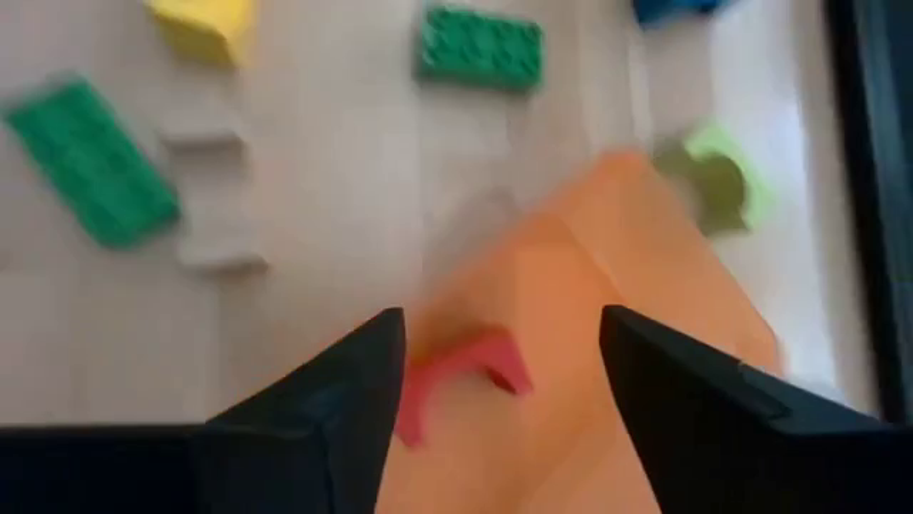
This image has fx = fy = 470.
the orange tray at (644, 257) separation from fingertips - 15 cm
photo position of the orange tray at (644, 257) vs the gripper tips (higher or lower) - higher
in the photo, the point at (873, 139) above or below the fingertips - above
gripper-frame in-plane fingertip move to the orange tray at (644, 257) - 8 cm right; 3 cm down
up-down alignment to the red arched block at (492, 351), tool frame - 5 cm down
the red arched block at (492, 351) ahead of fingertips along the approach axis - 8 cm
